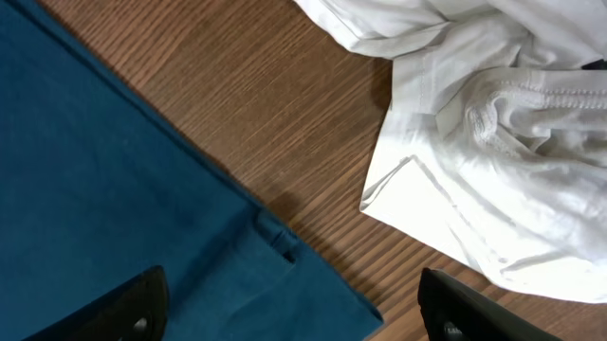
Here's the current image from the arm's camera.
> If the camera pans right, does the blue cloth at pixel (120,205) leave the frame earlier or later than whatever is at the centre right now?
Earlier
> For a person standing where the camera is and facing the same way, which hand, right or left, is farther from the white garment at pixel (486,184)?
Left
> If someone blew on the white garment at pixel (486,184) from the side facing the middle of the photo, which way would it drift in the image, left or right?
Right
